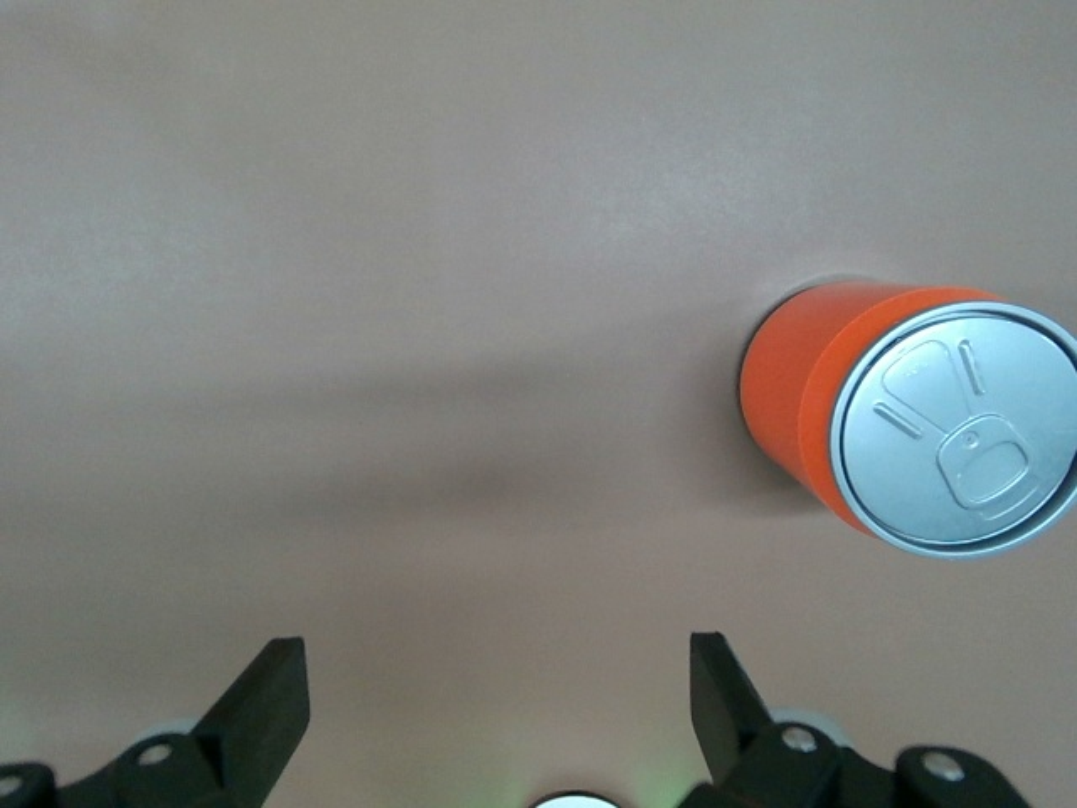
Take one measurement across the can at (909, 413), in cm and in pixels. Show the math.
True size ≈ 17.1 cm
Edge pixels: (902, 548), (917, 286)
Apparent size = √((917 - 902)² + (548 - 286)²) = 262 px
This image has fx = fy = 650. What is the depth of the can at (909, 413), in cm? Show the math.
Depth = focal length × true size / apparent size = 650 × 17.1 / 262 = 42.4 cm
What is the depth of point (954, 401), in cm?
40.1
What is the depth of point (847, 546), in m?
0.636
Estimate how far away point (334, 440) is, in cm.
64.5
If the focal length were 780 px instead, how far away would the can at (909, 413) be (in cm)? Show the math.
Depth = focal length × true size / apparent size = 780 × 17.1 / 262 = 50.9 cm
